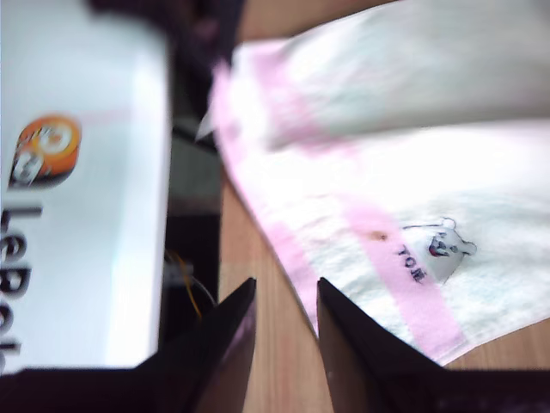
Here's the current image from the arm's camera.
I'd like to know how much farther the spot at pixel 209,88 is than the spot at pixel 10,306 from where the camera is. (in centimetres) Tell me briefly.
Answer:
5.5 cm more distance.
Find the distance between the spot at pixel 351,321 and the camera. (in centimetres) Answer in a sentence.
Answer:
I'd say 9.8 cm.
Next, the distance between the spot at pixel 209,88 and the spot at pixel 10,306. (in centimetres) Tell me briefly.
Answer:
Approximately 15.9 cm.
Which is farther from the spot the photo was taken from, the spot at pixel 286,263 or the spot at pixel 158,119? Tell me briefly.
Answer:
The spot at pixel 158,119.
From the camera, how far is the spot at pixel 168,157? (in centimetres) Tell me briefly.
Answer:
Estimated at 22.5 cm.
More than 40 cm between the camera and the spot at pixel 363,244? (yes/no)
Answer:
No
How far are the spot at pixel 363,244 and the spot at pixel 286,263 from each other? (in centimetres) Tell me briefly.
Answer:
Estimated: 4.3 cm.
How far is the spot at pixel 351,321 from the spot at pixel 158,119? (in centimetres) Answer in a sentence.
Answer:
That's roughly 18.5 cm.
